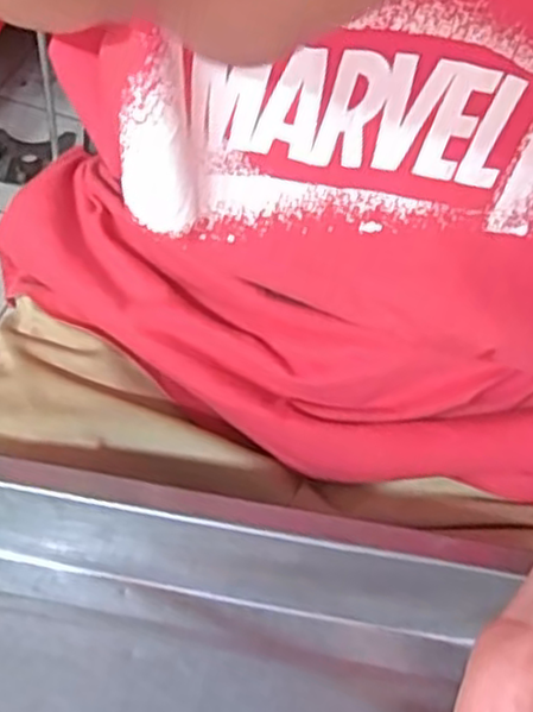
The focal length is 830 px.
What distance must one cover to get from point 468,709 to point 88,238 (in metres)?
0.27

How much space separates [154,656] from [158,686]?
0.01 metres

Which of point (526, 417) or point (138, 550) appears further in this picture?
point (526, 417)

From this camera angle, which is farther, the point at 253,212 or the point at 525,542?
the point at 525,542

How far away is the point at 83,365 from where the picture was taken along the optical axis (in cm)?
38.6

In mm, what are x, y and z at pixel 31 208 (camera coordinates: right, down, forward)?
(-117, -73, 408)

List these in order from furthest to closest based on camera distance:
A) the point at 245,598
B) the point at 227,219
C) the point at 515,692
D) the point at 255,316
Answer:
1. the point at 255,316
2. the point at 245,598
3. the point at 227,219
4. the point at 515,692

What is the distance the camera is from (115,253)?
387mm

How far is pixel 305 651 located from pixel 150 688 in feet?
0.20

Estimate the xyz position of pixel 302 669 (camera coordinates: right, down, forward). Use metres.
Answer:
(0.014, 0.122, 0.325)

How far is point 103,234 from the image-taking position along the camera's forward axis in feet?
1.29

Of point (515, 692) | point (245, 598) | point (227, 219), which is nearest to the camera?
point (515, 692)

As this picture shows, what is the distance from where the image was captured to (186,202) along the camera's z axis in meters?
0.28

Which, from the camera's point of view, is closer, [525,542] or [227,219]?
[227,219]

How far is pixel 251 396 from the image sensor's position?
0.37 meters

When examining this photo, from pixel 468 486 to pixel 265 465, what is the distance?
91 millimetres

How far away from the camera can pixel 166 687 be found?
318 millimetres

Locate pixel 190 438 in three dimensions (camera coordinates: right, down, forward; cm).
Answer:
(-3.4, 3.7, 37.4)

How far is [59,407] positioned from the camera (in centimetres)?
35.7

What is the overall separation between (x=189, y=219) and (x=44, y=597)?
16.2 cm

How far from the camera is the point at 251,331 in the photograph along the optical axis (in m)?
0.37

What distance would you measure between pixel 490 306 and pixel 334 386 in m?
0.08

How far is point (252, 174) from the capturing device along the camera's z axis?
0.30 meters
